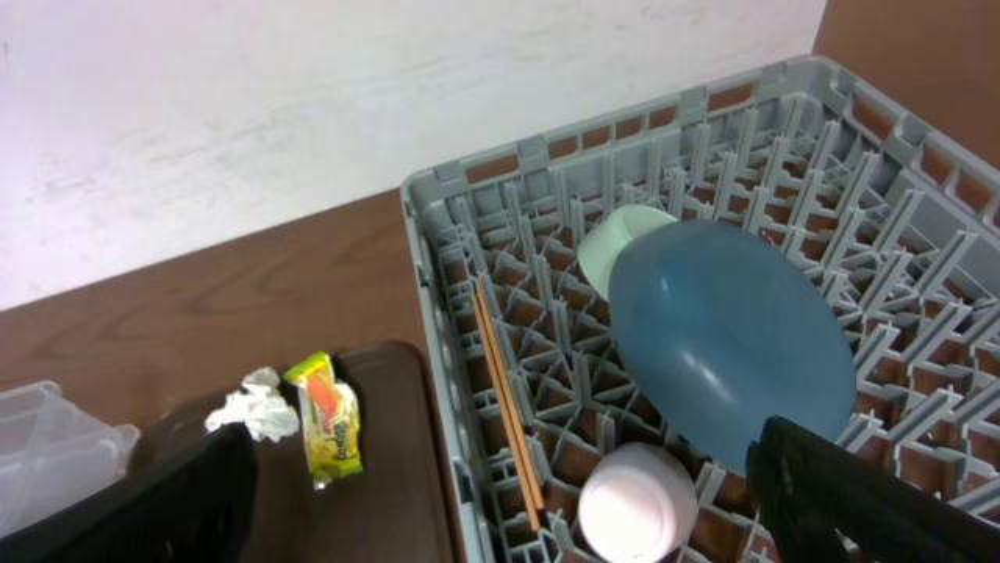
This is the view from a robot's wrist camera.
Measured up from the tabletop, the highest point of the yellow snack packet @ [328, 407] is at 3.3 cm.
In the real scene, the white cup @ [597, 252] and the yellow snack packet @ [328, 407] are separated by 29.1 cm, point to point.
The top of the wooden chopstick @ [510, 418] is 3.6 cm above the tabletop.
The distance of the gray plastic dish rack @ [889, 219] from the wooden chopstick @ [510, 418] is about 40.5 cm.
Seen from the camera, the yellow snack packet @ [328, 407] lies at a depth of 48.4 cm.
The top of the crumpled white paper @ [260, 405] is 4.9 cm above the tabletop.
